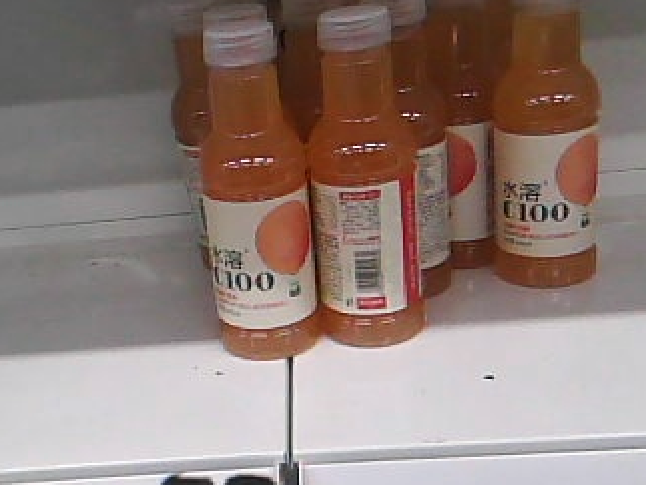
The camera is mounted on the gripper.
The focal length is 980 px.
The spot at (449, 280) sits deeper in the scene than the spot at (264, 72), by 128 mm.
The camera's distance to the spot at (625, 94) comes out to 783 mm.
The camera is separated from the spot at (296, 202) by 568 mm.
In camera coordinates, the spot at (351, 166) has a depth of 562 mm.
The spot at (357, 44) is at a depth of 546 mm.
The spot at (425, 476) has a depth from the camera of 496 mm.
